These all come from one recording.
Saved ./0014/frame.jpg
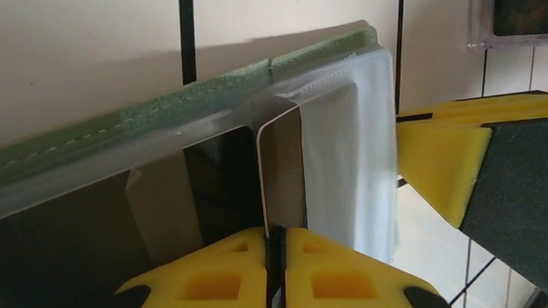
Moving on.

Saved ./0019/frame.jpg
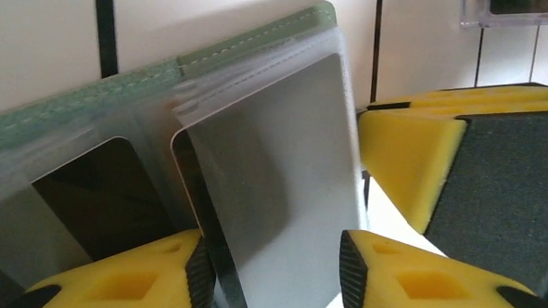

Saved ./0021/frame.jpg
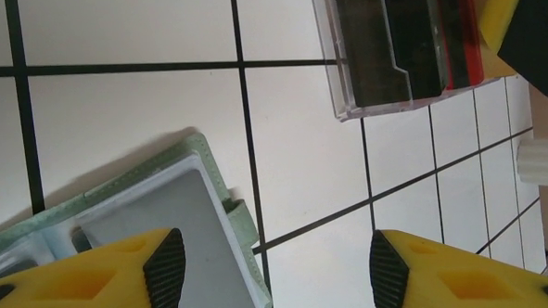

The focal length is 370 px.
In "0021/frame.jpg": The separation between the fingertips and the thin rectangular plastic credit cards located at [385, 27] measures 6.6 in.
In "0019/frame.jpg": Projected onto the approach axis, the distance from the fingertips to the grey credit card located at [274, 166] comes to 0.4 in.
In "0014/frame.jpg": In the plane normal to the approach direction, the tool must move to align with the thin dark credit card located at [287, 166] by 0.1 in to the right and 0.5 in up.
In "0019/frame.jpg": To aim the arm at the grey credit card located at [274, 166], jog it 0.0 in to the left and 0.7 in up.
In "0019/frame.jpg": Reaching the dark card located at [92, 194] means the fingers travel 1.6 in to the left, 0.8 in up and 0.2 in back.
